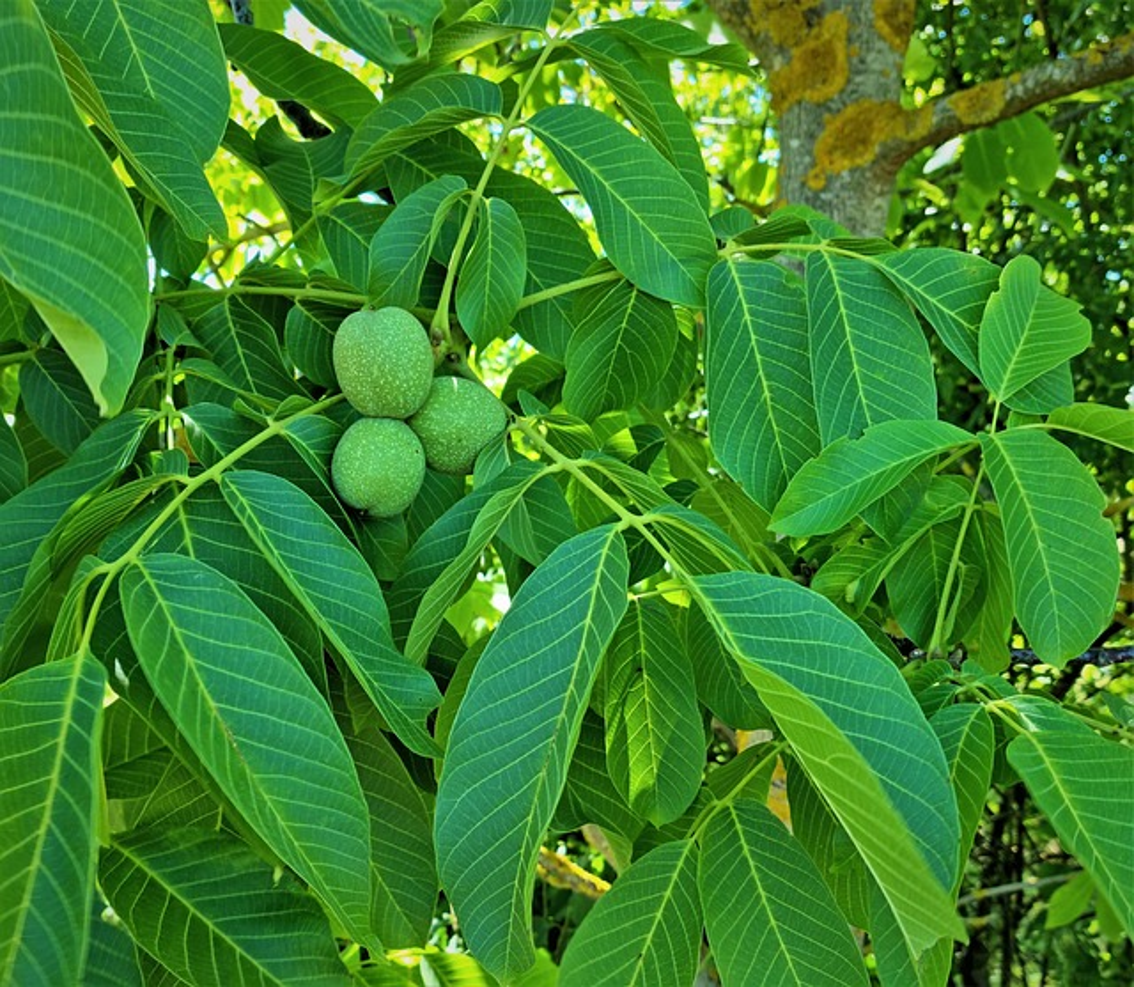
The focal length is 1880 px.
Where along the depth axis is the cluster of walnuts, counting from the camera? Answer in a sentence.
The cluster of walnuts has a depth from the camera of 78.0 cm.
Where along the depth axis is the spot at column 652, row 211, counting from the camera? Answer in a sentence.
The spot at column 652, row 211 has a depth from the camera of 80.8 cm.
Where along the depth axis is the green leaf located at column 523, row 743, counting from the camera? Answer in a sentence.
The green leaf located at column 523, row 743 has a depth from the camera of 64.3 cm.
